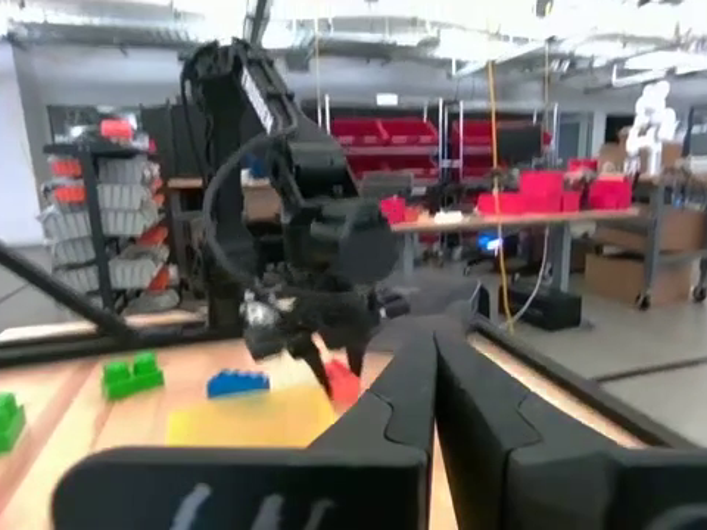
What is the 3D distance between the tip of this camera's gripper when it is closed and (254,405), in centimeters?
34.1

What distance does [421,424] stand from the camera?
0.063 meters

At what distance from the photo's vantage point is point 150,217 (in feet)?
8.475

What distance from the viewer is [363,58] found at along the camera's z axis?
4807 mm

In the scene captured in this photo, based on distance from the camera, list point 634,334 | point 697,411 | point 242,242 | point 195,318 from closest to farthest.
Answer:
point 242,242 → point 195,318 → point 697,411 → point 634,334

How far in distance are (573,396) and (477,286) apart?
219 mm

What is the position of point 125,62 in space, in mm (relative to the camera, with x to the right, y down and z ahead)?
(-2173, -1940, 4690)

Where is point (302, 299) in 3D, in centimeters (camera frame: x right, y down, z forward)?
(-4.9, 3.4, 47.5)

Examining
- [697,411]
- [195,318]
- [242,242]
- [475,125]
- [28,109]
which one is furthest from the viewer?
[28,109]

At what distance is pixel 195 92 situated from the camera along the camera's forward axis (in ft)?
2.023

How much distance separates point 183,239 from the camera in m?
3.068

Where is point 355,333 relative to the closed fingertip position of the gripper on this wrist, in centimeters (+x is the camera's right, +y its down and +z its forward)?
(-1.5, 4.8, 36.1)

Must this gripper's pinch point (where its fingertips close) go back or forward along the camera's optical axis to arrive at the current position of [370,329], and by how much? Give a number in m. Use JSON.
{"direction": "forward", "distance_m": 0.358}

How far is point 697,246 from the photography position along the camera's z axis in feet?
10.720

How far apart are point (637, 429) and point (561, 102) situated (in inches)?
206.71

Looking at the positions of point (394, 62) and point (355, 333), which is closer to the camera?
point (355, 333)

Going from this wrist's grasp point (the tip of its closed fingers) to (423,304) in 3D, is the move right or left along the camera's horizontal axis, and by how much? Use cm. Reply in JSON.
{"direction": "right", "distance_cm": 9.0}

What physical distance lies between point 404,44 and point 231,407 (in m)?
4.922

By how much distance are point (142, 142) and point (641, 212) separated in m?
3.051

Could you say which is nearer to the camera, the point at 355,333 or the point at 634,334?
the point at 355,333

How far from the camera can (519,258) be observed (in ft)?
12.252

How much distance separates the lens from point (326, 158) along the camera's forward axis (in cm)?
47.8

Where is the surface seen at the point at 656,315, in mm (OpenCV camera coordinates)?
(2061, 346, 3098)

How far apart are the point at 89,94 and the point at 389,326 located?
5109 millimetres

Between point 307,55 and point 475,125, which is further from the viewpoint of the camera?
point 307,55

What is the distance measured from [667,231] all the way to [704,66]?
2.897 m

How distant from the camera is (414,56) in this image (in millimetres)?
4846
